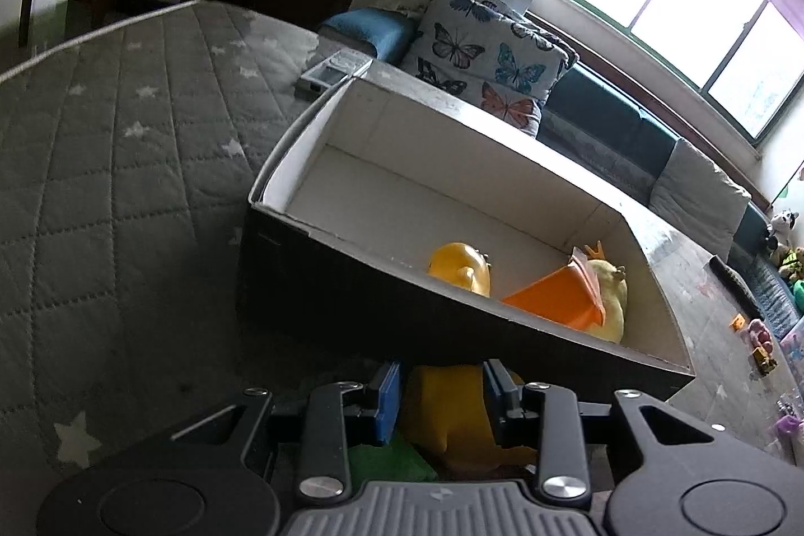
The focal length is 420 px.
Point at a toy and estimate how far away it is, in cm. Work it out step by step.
Pixel: (457, 264)
Endpoints: (433, 254), (489, 275)
Span in the image = sqrt((489 - 433)^2 + (275 - 254)^2) = 60 px
True span: about 3.7 cm
Distance = focal length * true span / span in the image = 420 * 3.7 / 60 = 25.9 cm
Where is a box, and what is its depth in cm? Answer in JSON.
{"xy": [389, 170], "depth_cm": 35.1}
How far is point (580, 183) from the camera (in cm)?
59.4
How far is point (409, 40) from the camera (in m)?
1.49
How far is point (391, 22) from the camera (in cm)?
131.7
